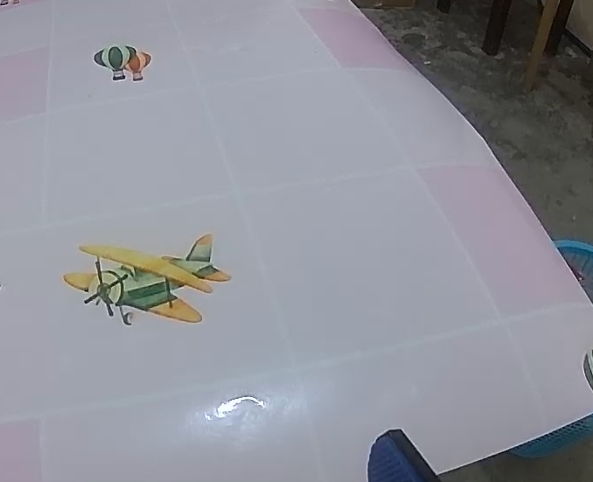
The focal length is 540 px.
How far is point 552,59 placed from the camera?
4.723 feet

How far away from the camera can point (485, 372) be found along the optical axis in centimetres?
20.3

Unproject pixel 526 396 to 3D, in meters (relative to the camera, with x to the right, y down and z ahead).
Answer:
(0.096, 0.059, 0.198)

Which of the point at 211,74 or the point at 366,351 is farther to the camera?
the point at 211,74

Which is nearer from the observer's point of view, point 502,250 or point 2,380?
point 2,380

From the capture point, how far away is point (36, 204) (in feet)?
0.795

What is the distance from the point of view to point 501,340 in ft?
0.702

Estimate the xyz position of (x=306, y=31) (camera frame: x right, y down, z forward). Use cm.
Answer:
(1.4, -15.4, 37.7)

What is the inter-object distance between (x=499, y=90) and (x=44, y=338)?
1306 millimetres

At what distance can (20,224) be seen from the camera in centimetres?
23.3

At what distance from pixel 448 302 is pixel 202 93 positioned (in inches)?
7.38

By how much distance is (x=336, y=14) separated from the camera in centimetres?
40.5

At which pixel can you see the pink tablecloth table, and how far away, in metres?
[72, 157], 0.267 metres

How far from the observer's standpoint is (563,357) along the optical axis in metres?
0.212

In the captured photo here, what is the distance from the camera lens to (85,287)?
0.697 ft

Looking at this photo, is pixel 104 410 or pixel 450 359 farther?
pixel 450 359

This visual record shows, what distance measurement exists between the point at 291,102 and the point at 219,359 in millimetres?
173

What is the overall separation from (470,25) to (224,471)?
1620 mm
